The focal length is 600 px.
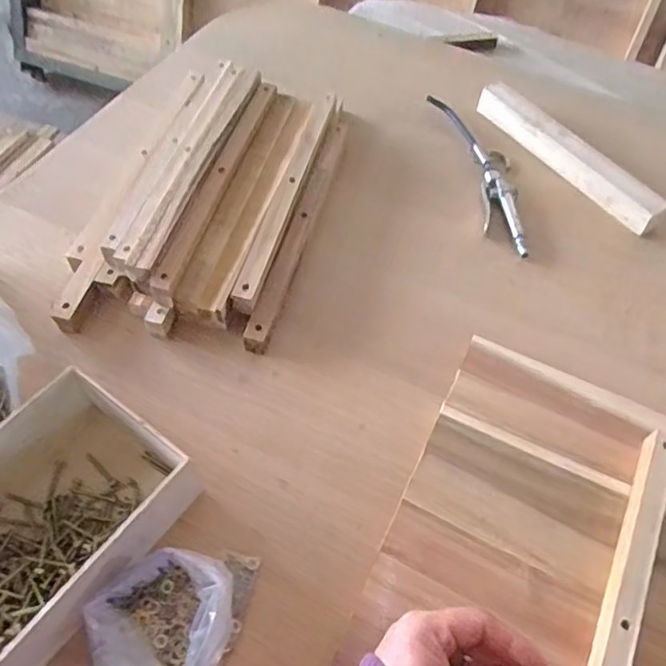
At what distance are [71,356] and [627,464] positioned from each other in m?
0.512

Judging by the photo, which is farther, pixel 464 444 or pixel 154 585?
pixel 464 444

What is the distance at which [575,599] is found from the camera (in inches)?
18.03

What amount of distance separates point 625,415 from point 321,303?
0.308 meters

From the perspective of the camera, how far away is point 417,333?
0.610 metres

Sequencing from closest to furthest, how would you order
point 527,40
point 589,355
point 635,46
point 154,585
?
point 154,585, point 589,355, point 527,40, point 635,46

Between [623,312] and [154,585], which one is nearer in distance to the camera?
[154,585]

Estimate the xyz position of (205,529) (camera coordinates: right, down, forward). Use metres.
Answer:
(-0.104, 0.160, 0.484)

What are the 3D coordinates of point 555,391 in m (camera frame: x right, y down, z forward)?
(0.209, 0.055, 0.561)

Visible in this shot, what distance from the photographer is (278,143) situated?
707 millimetres

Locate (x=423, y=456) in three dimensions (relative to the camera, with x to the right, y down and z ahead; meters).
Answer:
(0.078, 0.107, 0.514)

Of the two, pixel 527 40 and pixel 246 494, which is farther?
pixel 527 40

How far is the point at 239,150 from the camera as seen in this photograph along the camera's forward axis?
2.236ft

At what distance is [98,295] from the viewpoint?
0.591 m

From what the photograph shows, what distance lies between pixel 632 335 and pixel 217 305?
1.391 feet

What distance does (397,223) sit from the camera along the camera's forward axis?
689 millimetres

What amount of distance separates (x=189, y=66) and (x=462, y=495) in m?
0.667

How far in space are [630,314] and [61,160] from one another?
0.671 metres

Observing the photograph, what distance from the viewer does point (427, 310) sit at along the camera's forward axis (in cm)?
62.6

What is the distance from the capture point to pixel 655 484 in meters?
0.482

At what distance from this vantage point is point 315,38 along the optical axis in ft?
2.943

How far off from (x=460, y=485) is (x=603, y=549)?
4.79 inches

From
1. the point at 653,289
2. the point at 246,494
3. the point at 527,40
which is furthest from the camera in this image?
the point at 527,40
